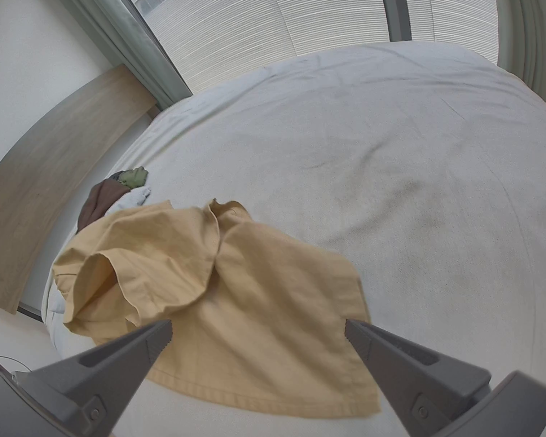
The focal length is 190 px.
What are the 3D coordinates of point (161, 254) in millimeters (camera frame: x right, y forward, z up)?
(-141, 211, -44)

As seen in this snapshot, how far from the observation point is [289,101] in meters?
0.438

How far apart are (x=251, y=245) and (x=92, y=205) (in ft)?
1.881

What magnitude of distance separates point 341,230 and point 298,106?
13.60 inches

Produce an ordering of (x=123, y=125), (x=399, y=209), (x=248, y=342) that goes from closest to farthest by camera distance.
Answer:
(x=248, y=342) → (x=399, y=209) → (x=123, y=125)

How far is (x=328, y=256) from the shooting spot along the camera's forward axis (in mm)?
158

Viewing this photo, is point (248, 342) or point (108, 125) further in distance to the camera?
point (108, 125)

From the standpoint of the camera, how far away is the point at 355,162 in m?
0.244

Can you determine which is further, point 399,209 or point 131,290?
point 399,209

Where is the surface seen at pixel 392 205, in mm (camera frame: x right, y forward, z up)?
(132, 189, 15)

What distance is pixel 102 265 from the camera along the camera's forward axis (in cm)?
16.9

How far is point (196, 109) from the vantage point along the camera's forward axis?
0.733 metres

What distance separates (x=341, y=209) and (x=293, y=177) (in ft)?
0.296

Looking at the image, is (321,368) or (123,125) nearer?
(321,368)

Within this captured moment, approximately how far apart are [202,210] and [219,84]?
107.9cm

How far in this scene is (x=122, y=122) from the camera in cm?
84.0

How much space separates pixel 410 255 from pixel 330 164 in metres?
0.160

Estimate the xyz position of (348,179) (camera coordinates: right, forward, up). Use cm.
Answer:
(9.7, 23.2, 5.1)

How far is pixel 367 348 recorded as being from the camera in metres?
0.069

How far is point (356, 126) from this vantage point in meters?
0.293

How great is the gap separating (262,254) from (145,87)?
149.6 cm

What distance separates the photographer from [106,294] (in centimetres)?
17.9

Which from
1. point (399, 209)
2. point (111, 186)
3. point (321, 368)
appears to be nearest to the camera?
point (321, 368)
